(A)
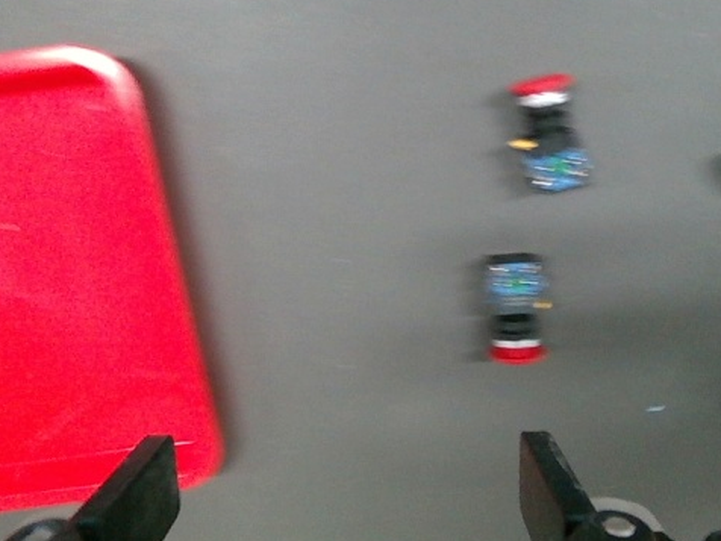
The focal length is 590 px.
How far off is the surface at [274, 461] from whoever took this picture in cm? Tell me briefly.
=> Approximately 49 cm.
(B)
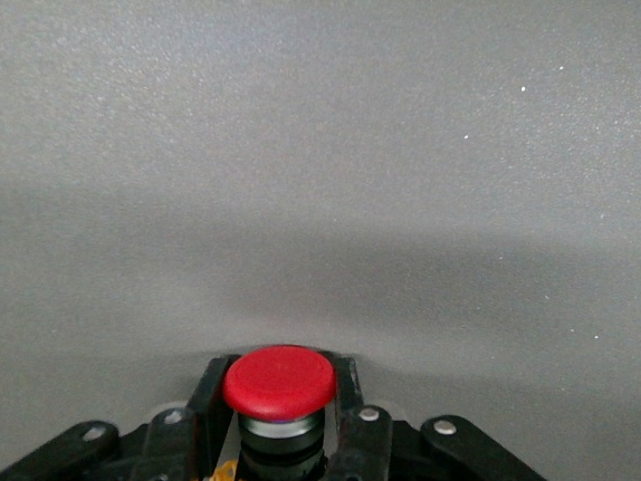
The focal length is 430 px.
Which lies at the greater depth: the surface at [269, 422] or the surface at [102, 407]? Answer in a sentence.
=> My answer is the surface at [102, 407].
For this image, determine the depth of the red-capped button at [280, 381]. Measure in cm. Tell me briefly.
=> Somewhere near 14 cm.
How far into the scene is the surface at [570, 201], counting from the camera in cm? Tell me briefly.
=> Roughly 16 cm.
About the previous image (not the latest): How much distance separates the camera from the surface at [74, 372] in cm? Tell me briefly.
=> About 48 cm from the camera.
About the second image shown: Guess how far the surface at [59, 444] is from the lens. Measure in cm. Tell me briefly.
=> Close to 10 cm.
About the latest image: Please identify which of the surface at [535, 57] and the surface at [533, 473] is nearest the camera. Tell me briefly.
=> Looks like the surface at [533, 473].
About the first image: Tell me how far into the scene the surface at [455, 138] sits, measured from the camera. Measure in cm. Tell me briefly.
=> Maybe 42 cm.
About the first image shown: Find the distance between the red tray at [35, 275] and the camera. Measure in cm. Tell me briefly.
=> Looks like 45 cm.
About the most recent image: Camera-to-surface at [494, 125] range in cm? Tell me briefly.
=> Around 15 cm.
